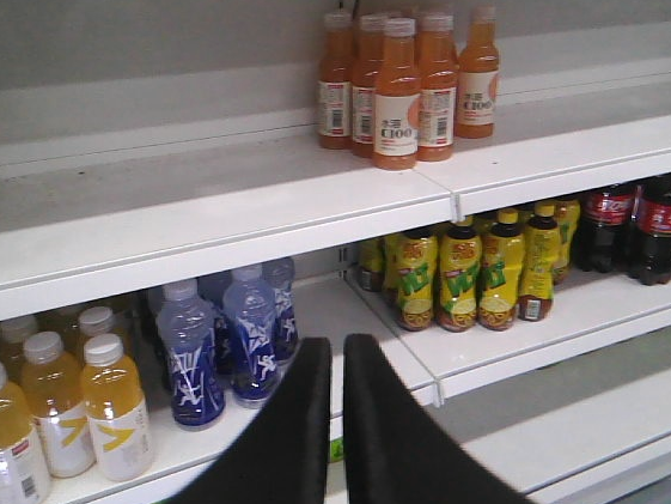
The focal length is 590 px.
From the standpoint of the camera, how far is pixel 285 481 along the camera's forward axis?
70mm

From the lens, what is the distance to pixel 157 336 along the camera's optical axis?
2.652ft

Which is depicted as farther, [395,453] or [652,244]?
[652,244]

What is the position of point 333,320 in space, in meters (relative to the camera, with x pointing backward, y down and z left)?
(-1.024, 0.117, 0.005)

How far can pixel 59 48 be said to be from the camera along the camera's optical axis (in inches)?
31.09

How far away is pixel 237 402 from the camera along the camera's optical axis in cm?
84.6

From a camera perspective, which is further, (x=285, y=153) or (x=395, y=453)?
(x=285, y=153)

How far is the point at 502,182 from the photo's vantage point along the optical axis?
0.78 m

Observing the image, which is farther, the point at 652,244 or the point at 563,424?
the point at 563,424

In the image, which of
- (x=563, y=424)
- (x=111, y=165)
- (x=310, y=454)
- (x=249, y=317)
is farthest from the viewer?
(x=563, y=424)

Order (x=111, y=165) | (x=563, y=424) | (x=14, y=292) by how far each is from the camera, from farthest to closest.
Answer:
1. (x=563, y=424)
2. (x=111, y=165)
3. (x=14, y=292)

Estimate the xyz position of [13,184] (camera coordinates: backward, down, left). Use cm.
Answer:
(-80.2, -9.1, 43.4)

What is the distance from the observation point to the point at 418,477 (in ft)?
0.23

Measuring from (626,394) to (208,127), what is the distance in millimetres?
973

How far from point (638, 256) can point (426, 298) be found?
43.4cm

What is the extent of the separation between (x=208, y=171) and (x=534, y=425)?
0.79m

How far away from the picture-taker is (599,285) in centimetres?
110.6

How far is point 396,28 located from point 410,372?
495 mm

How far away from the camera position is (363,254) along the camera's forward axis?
3.528 feet

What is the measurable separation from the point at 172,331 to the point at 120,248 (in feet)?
0.50

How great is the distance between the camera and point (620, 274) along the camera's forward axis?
113.7 centimetres

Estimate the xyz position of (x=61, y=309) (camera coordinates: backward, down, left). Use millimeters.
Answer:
(-743, 71, 341)

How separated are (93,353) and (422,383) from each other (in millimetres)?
461
